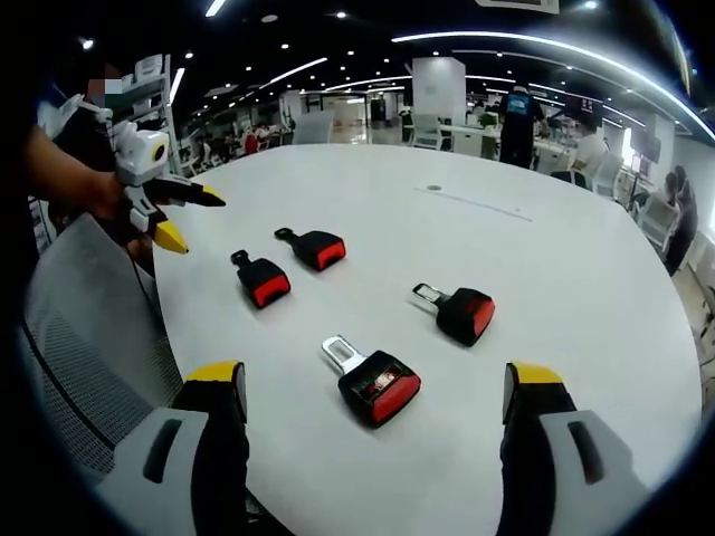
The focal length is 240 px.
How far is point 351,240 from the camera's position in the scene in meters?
0.38

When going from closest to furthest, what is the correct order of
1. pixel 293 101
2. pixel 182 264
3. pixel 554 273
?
pixel 554 273
pixel 182 264
pixel 293 101

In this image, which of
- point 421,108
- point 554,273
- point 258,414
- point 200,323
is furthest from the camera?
point 421,108

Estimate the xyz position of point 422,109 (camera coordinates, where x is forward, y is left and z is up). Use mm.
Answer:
(4299, -1261, 3379)

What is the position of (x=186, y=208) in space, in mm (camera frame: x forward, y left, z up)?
(690, 681, 210)

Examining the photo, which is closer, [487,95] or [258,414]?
[258,414]

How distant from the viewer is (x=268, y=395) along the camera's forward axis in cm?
17.1

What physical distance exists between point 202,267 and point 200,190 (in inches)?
5.75

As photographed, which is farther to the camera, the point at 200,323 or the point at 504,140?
the point at 504,140

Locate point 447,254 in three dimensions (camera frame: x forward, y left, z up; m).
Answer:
(0.333, -0.120, 0.014)

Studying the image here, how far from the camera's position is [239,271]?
0.28 m

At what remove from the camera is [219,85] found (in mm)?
4302

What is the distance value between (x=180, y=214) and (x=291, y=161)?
2.001ft

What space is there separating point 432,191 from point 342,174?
324mm

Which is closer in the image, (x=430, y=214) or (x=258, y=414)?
(x=258, y=414)

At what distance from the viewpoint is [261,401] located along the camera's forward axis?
0.17 metres

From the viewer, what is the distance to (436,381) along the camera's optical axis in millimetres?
177

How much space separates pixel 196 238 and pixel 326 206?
324 mm

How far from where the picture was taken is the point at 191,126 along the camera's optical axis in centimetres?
449.3

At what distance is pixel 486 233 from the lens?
0.38 m

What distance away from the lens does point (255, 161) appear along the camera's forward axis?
50.03 inches

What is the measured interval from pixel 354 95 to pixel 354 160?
660.6 centimetres

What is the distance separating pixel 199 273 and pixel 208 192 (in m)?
0.14
